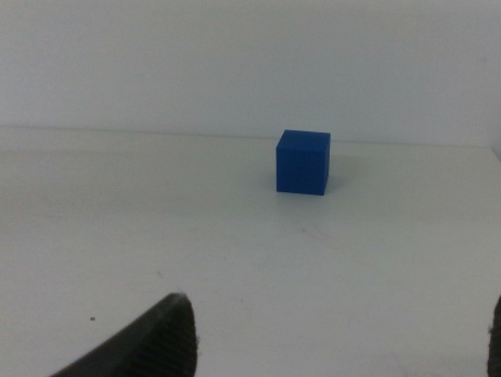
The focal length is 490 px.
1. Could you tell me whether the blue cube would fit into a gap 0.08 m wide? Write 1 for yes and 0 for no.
1
